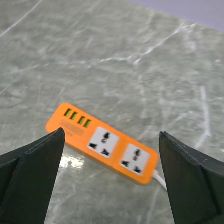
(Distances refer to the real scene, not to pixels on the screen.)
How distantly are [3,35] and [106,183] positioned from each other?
297mm

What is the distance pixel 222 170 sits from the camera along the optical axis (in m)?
0.07

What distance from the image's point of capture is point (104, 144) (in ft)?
0.82

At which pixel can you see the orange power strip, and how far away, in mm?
(102, 142), 250 mm

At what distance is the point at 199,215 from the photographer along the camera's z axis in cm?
7.5

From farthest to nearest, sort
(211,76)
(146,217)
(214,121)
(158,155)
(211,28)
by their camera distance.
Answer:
(211,28) > (211,76) > (214,121) > (158,155) > (146,217)

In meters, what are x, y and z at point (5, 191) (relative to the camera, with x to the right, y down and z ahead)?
(-0.043, 0.032, 0.073)

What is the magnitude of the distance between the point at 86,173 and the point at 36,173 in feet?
0.56

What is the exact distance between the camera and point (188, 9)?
396mm

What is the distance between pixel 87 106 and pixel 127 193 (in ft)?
0.48

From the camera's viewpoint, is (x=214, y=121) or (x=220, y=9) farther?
(x=220, y=9)

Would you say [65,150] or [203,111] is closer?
[65,150]

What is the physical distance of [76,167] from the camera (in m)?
0.26

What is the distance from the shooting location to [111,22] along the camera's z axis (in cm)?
36.8

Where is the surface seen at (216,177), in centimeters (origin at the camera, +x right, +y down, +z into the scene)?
(3.6, 2.3, 6.2)

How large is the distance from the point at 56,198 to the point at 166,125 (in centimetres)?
20.3

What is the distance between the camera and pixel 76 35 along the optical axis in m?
0.34

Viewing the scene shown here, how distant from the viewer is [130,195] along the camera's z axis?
262 mm
